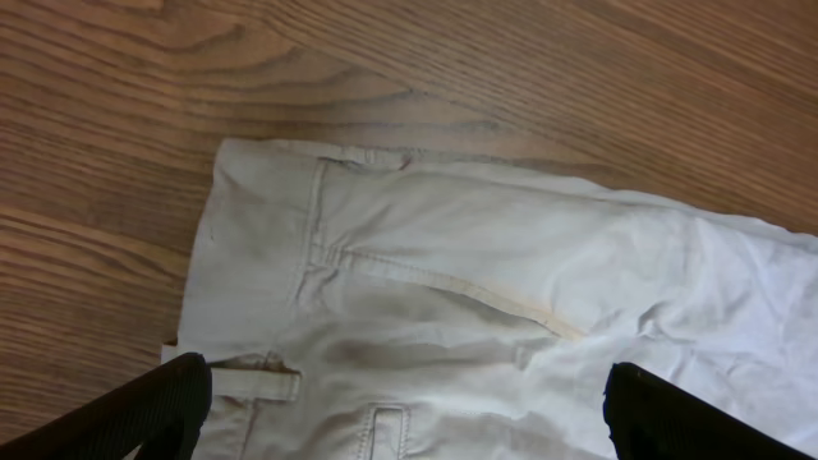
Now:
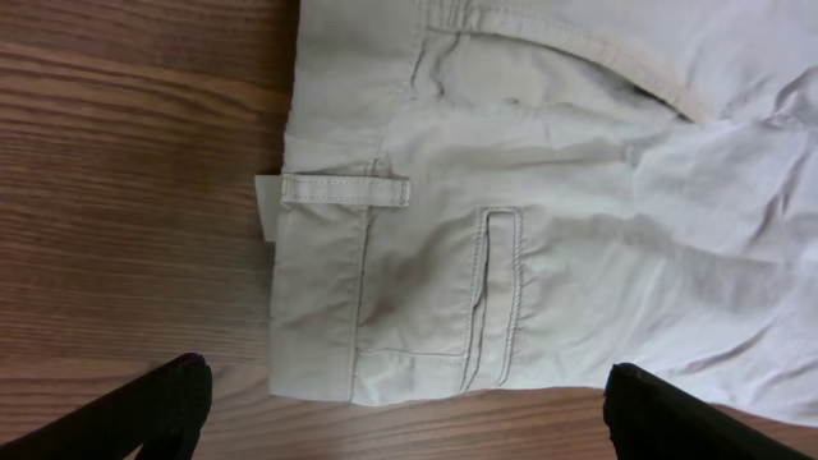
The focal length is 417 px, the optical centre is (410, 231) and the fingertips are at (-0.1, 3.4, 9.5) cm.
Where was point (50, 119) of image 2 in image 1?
out of view
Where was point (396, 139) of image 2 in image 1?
[290, 336]
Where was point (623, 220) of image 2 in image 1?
[513, 420]
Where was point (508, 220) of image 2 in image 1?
[395, 417]
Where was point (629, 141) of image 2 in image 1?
[520, 342]
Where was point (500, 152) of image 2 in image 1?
[392, 349]
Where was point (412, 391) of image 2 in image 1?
out of view
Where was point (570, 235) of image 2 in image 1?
[457, 436]
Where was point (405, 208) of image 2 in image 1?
[292, 402]
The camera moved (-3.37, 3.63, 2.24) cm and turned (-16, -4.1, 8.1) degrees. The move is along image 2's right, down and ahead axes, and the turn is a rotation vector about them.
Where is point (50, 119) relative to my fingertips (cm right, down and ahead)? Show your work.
Match in image 1: out of view, so can't triangulate
Depth ≈ 18.8 cm
Right of the camera ≈ -16.5 cm
Down from the camera ≈ -5.1 cm
Offset = (right, down, depth) − fingertips = (-16.5, -5.1, 18.8) − (-0.1, 3.4, 9.5) = (-16.4, -8.5, 9.3) cm
Between the fingers? no
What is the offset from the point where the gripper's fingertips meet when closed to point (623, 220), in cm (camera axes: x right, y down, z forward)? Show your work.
Match in image 1: (513, 420)
Lens distortion: small
Corrected for the turn = (513, 420) rotated by (16, 4.1, -8.1) degrees = (553, 278)
Parallax in x = 553 − 623 = -70 px
Pixels from centre = 553 − 410 = 143 px
Depth = (focal length × move right − pixels from centre × move ahead) / parallax = (417 × (-3.37) − 143 × 2.24) / (-70) = (-1405.29 − 320.32) / (-70) = -1725.61 / (-70) = 24.7 cm
Right of the camera = (x − centre x) × depth / focal length = (623 − 410) × 24.7 / 417 = 12.6 cm
Down from the camera = (y − centre y) × depth / focal length = (220 − 231) × 24.7 / 417 = -0.7 cm
Offset = (right, down, depth) − fingertips = (12.6, -0.7, 24.7) − (-0.1, 3.4, 9.5) = (12.7, -4.1, 15.2) cm
Between the fingers? no
